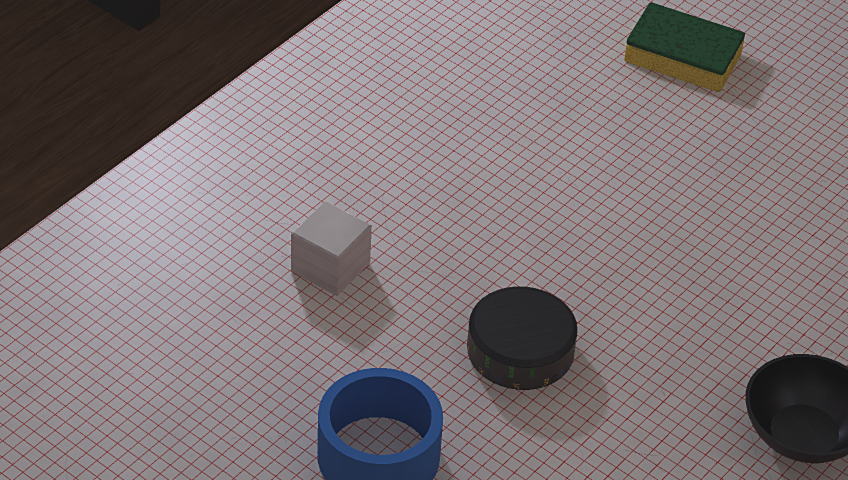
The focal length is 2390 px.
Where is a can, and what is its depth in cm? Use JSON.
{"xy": [521, 338], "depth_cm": 185.1}
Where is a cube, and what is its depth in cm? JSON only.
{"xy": [331, 248], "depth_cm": 189.4}
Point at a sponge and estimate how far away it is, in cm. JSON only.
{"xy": [684, 47], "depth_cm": 211.2}
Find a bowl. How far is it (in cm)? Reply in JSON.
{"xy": [801, 407], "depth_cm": 185.6}
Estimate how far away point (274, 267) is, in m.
1.940
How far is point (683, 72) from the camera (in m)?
2.112
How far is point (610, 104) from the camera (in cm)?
209.5
